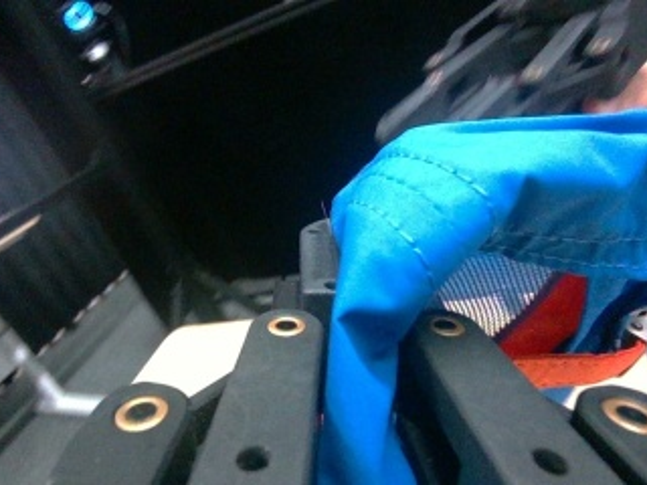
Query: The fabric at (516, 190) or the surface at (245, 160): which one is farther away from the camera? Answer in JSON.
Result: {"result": "surface at (245, 160)"}
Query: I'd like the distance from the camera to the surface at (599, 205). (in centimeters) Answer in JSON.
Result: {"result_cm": 8.1}
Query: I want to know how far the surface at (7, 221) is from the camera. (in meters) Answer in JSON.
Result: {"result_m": 1.128}
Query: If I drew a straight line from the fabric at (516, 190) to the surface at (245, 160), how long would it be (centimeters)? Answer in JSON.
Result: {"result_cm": 139.6}
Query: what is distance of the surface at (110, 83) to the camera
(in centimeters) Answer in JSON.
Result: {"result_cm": 131.8}
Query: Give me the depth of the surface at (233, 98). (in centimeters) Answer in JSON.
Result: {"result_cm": 130.5}
